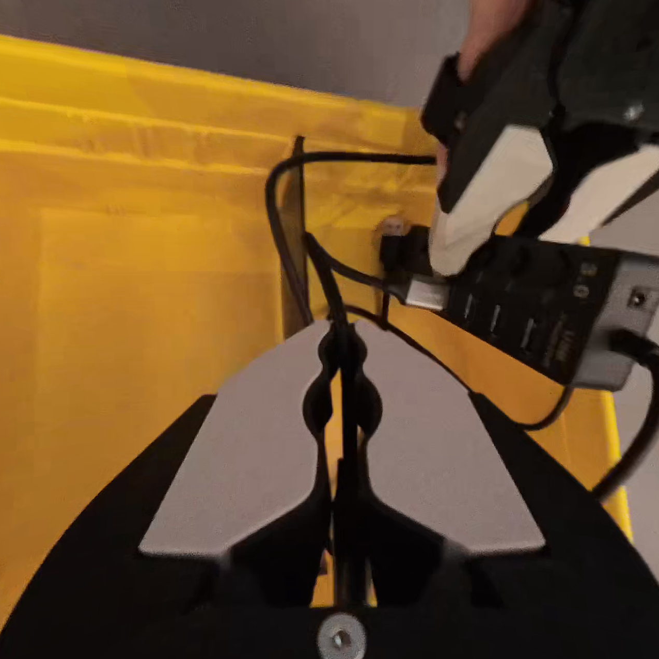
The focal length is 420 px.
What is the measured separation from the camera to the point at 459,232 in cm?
17.5

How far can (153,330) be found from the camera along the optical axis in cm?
24.3

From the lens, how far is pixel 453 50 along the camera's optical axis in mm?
349

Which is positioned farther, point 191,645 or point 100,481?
point 100,481

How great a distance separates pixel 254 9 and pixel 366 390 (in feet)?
1.056

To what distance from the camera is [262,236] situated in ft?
0.894

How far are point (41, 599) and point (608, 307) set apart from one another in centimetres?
15.2

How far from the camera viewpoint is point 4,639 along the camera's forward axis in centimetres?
5.4

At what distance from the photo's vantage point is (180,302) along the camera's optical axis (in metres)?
0.250

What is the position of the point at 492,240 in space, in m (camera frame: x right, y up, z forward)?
(0.072, 0.039, 0.181)

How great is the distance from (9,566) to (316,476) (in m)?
0.201

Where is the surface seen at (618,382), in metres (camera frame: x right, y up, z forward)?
(0.097, -0.018, 0.133)

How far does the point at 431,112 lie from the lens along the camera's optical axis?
0.533 feet

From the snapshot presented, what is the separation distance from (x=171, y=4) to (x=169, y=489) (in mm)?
332

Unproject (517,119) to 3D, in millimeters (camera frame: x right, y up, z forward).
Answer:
(59, 65, 131)

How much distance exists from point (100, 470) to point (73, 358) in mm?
61

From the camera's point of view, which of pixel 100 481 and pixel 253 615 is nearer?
pixel 253 615

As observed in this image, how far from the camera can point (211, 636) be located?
0.162ft

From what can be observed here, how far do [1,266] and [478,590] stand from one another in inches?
9.20

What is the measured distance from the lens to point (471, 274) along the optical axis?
0.630 ft
